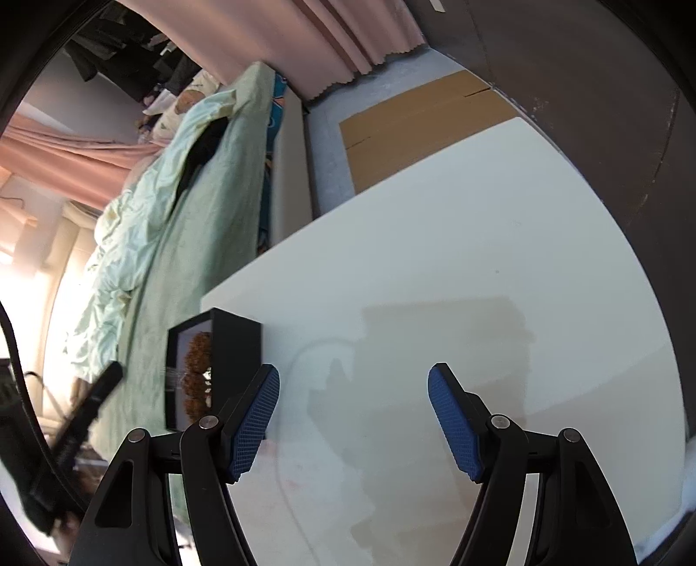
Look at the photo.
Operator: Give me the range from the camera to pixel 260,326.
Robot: 25.4 centimetres.
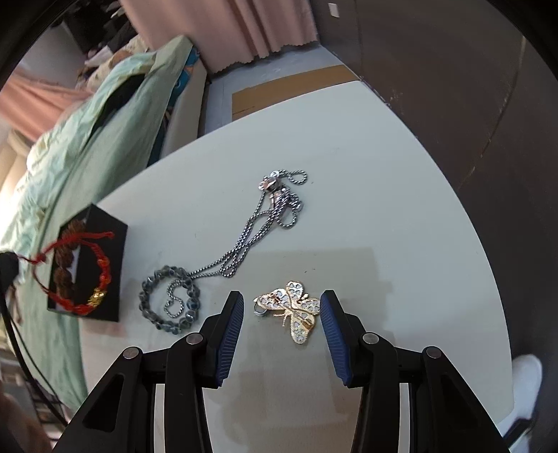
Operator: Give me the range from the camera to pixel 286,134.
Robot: 19.9 centimetres.
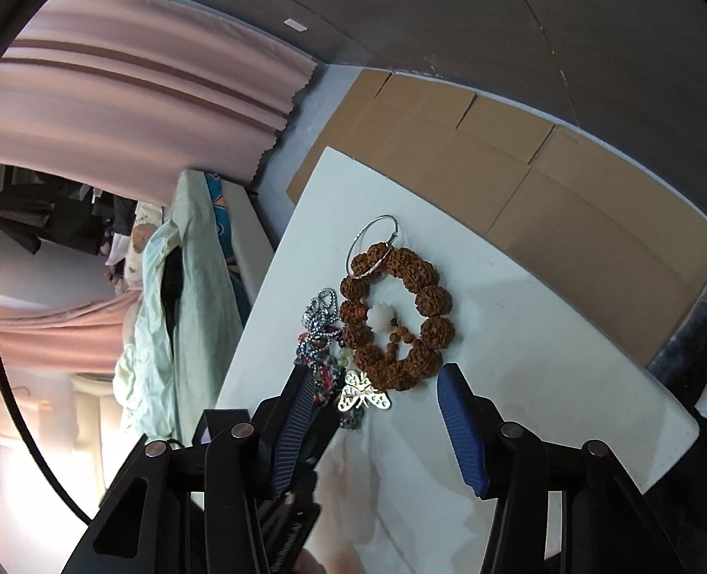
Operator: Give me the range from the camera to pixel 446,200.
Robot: 69.4 centimetres.
